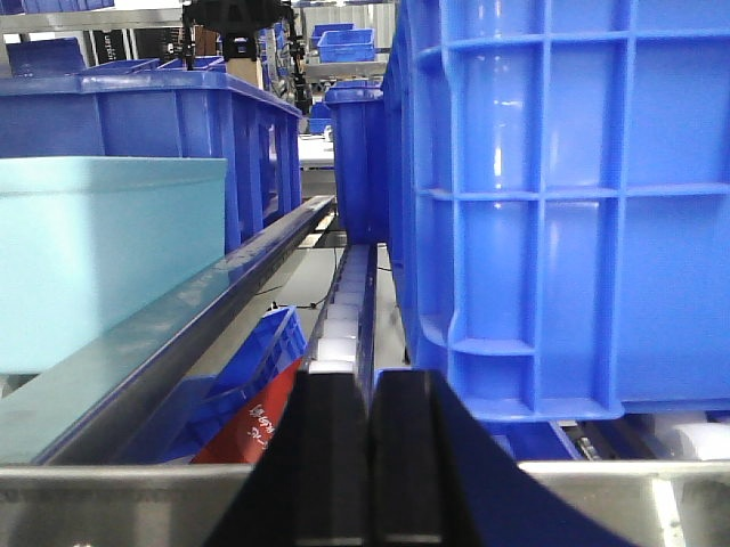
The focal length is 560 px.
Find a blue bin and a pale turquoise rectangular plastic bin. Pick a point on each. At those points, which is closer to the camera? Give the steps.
Blue bin: at (354, 101), depth ≈ 59.0 cm
Pale turquoise rectangular plastic bin: at (103, 233), depth ≈ 28.0 cm
Compare the depths: 28.0 < 59.0
Answer: pale turquoise rectangular plastic bin
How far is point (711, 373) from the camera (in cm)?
22.6
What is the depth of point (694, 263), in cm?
20.8
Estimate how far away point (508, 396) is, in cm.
22.5
